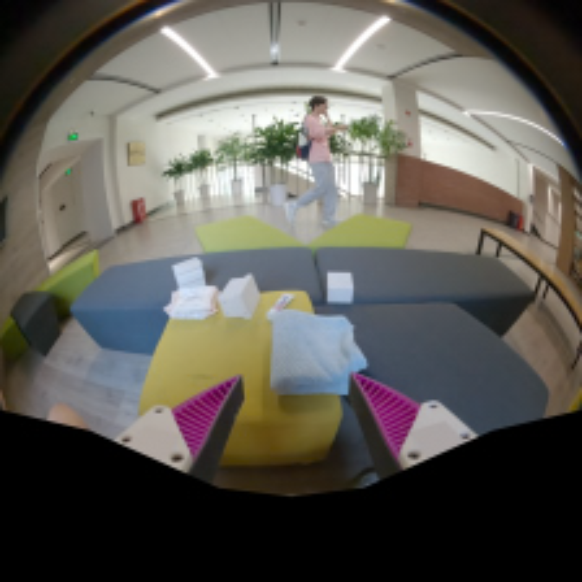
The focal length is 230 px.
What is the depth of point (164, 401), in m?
0.370
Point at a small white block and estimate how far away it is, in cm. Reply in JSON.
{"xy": [341, 287], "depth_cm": 69.7}
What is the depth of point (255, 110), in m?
5.407
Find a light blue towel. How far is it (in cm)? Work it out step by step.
Position in the image: (313, 354)
Opposite edges: (274, 352), (359, 352)
Size in the image = 359 − 274 = 85 px
Physical size ≈ 17.4 cm
Distance from the camera = focal length × physical size ÷ size in the image = 230 × 17.4 ÷ 85 = 47.1 cm
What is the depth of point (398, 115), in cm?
312.9
